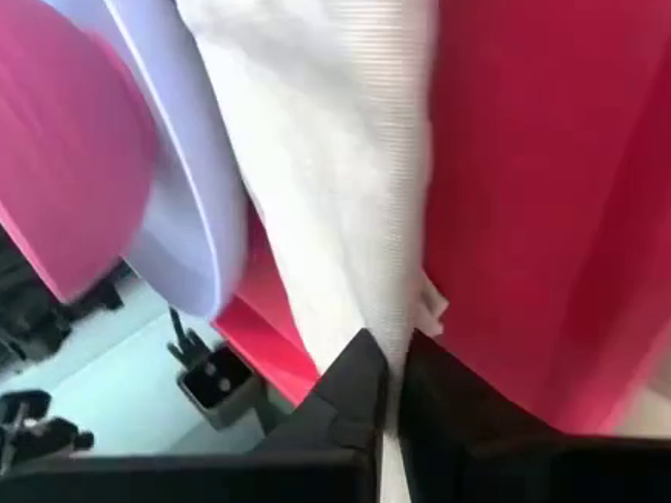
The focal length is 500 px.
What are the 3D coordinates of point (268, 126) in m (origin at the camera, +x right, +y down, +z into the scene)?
(-0.019, -0.035, 0.141)

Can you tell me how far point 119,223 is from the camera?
0.721 ft

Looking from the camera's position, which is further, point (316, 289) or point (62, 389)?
point (62, 389)

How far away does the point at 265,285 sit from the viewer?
27.3 centimetres

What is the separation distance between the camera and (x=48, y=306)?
73.1 cm

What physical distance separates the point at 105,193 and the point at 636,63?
0.19 meters

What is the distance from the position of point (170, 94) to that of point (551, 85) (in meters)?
0.11

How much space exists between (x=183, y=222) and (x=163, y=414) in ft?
11.53

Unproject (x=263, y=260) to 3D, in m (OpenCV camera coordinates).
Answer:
(-0.037, 0.005, 0.256)

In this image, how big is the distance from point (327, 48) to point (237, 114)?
54 millimetres

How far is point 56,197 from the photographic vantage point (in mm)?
186

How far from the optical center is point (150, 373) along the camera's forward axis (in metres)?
3.27

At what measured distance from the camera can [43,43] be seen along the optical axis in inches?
7.54

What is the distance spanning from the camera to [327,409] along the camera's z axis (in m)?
0.07

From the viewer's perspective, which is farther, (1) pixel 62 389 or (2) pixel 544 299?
(1) pixel 62 389

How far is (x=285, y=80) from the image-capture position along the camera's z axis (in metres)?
0.12

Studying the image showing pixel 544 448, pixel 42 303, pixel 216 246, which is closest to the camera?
pixel 544 448

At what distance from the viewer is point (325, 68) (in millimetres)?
108

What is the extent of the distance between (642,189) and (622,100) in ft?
0.05

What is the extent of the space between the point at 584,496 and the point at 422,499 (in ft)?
0.16

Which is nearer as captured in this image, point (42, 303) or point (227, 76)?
point (227, 76)

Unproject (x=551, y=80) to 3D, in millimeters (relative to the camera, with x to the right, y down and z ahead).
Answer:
(43, -34, 99)

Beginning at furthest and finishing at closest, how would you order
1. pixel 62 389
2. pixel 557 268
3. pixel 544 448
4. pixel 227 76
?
1. pixel 62 389
2. pixel 227 76
3. pixel 557 268
4. pixel 544 448
